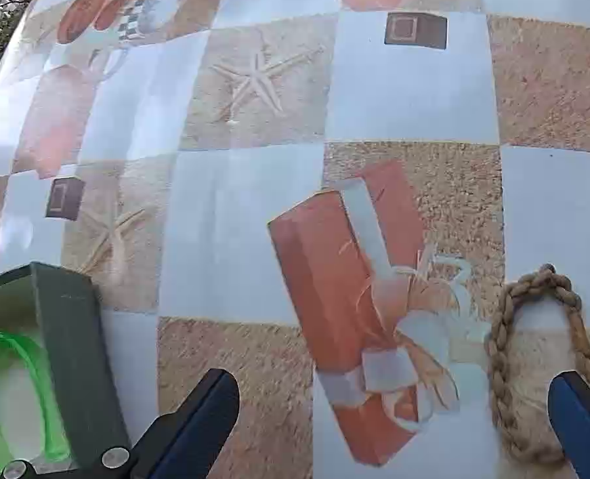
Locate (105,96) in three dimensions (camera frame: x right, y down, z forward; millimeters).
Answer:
(-101, -72, 184)

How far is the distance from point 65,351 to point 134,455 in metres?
0.077

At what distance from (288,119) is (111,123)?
9.2cm

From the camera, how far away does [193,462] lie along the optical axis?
8.3cm

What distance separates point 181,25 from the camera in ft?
0.595

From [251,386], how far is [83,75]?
0.612ft

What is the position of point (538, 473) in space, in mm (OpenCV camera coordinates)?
(79, 81, 102)

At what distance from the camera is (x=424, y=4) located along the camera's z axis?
0.488 ft

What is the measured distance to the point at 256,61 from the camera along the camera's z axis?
163 millimetres

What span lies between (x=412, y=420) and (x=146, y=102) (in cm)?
17.3

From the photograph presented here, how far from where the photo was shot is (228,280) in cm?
14.5

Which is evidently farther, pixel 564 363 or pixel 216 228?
pixel 216 228

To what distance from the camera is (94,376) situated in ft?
0.466

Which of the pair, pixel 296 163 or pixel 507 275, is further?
pixel 296 163

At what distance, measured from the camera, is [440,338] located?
122 millimetres

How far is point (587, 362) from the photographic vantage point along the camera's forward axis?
10.5 cm

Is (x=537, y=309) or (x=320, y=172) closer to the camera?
(x=537, y=309)

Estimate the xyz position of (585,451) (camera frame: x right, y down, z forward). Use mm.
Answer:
(65, 50, 66)

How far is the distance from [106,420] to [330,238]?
11.4cm

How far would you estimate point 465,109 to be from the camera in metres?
0.134

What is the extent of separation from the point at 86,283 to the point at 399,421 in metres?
0.135
